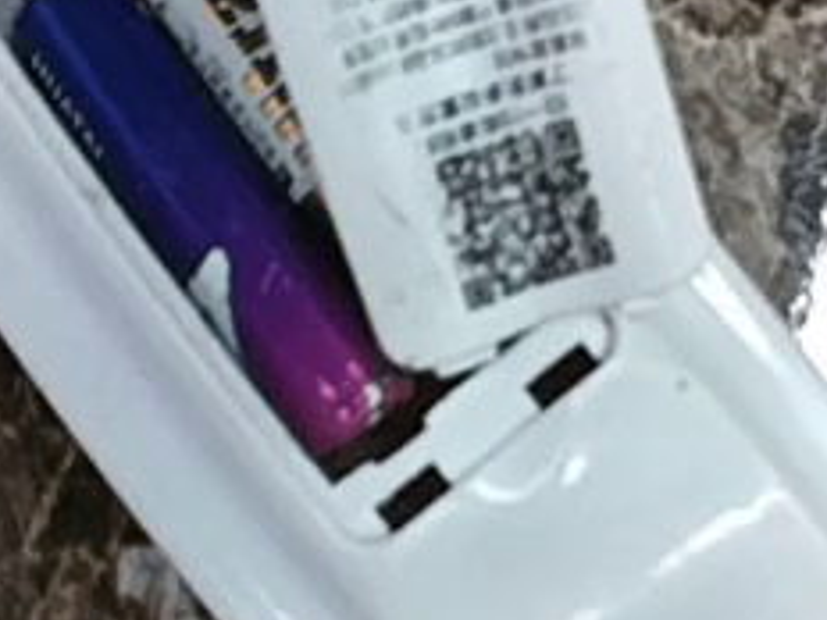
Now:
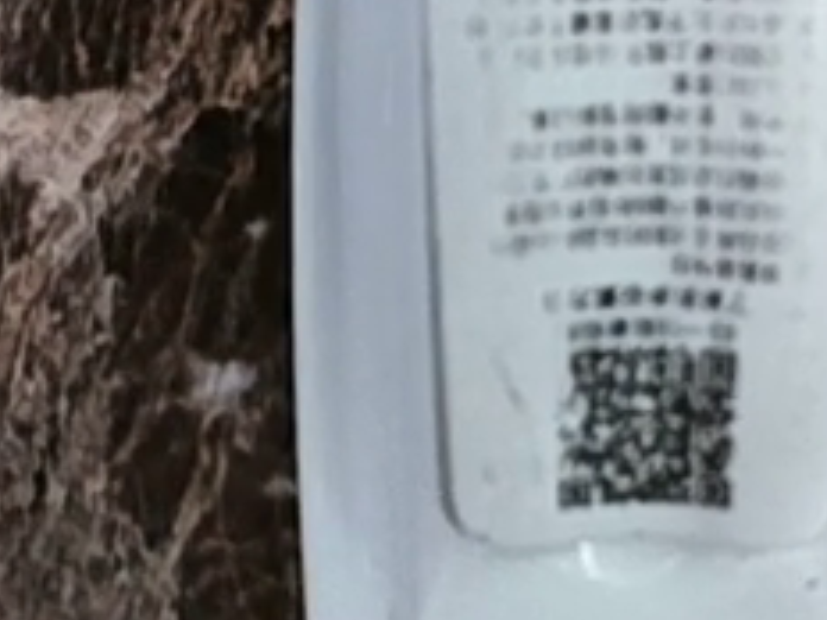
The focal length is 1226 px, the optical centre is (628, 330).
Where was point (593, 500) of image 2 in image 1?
moved
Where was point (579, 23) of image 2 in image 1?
moved
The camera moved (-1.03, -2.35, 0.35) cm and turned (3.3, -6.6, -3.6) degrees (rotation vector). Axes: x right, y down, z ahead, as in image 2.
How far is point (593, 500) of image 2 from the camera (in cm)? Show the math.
Match in image 1: it moved, so can't triangulate
Depth by eye ≈ 7.4 cm
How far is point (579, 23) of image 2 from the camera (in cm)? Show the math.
Match in image 1: it moved, so can't triangulate
Depth by eye ≈ 6.2 cm
